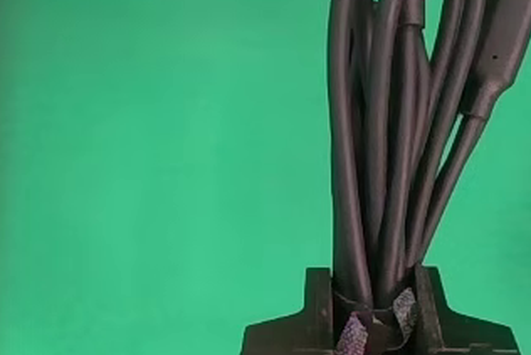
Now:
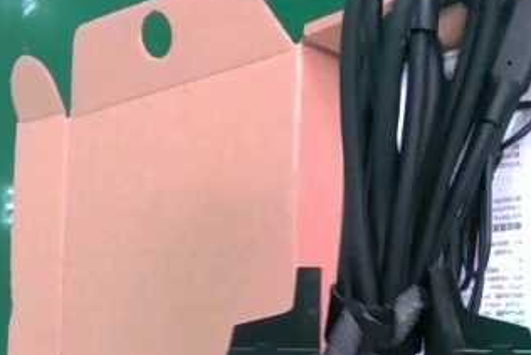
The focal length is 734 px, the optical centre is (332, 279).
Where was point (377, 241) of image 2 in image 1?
moved
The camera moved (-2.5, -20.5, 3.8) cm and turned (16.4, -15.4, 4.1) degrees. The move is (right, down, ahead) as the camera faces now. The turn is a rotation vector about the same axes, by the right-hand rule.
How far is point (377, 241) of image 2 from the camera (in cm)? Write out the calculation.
Same point in image 1: it moved, so can't triangulate
Estimated depth ≈ 15.5 cm
